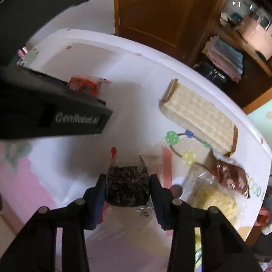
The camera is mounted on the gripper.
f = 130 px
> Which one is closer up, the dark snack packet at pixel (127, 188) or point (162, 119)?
The dark snack packet at pixel (127, 188).
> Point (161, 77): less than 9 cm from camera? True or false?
False.
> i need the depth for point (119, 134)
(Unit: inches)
6.0 in.
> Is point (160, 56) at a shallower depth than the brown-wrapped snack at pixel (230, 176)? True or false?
False.
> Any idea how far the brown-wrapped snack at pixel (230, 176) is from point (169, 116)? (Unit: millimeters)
115 mm.
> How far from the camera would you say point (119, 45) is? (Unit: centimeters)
20.5 cm.
